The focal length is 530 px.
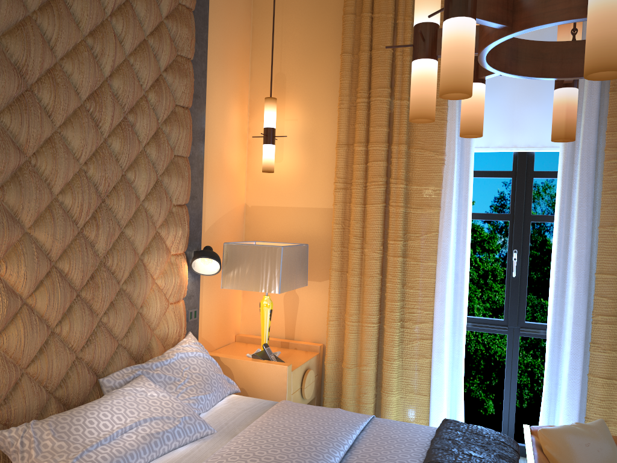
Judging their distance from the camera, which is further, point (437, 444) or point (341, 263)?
point (341, 263)

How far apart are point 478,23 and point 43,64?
1730 mm

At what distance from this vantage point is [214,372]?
3.06 meters

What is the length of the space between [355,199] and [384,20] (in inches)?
47.0

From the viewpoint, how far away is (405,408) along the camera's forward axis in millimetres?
3628

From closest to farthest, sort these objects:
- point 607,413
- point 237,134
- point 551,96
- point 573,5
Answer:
point 573,5 < point 607,413 < point 551,96 < point 237,134

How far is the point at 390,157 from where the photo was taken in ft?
11.9

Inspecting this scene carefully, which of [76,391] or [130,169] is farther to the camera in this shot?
[130,169]

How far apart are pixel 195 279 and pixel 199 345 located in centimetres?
46

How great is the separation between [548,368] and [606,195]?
1117 mm

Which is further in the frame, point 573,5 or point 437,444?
point 437,444

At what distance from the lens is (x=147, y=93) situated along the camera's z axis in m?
2.88

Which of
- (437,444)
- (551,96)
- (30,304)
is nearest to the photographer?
(30,304)

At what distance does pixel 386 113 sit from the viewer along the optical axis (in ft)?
11.7

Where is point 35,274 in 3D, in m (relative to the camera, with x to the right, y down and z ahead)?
(-1.13, 0.13, 2.22)

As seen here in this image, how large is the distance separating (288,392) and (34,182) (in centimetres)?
193

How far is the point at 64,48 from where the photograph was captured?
2.32 metres

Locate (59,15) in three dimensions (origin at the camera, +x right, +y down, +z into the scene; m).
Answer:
(-1.05, -0.96, 2.26)

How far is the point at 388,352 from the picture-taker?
3575mm

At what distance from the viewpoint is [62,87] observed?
7.54 ft

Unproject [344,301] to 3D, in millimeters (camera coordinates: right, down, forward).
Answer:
(252, 411, 3758)

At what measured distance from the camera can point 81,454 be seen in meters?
2.04

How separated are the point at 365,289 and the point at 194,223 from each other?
1.21 metres
